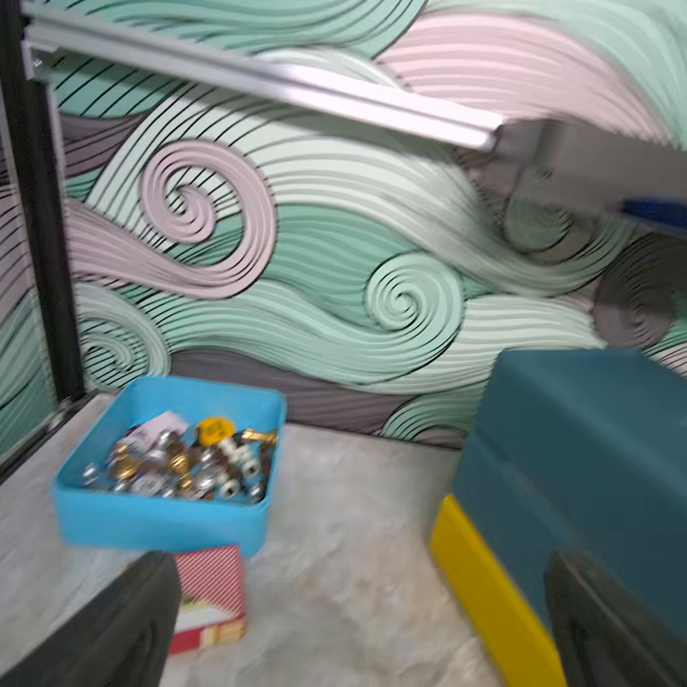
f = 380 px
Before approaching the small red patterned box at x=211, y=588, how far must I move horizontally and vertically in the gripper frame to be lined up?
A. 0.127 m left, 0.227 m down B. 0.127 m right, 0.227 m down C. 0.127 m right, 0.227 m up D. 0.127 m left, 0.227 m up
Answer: A
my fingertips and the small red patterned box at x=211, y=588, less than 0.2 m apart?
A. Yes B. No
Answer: B
